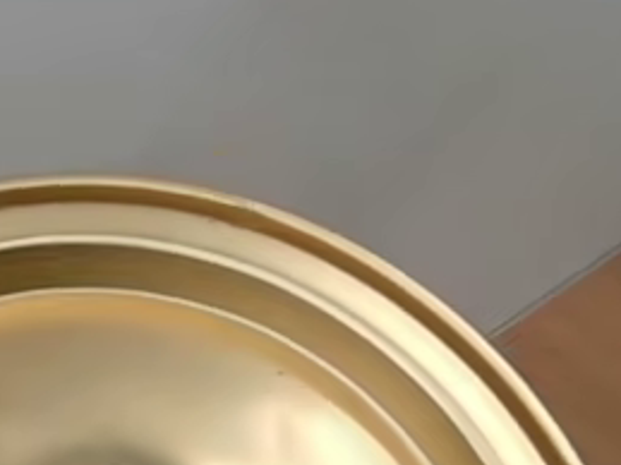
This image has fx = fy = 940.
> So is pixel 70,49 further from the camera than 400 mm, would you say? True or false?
False
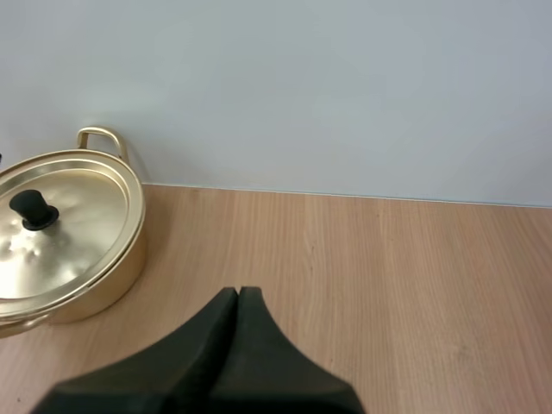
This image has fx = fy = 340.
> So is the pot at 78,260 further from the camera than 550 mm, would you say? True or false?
False
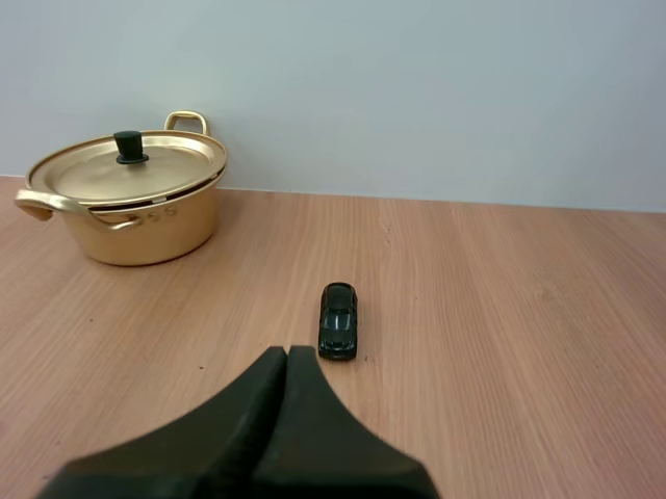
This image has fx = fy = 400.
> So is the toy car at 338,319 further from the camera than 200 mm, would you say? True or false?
True
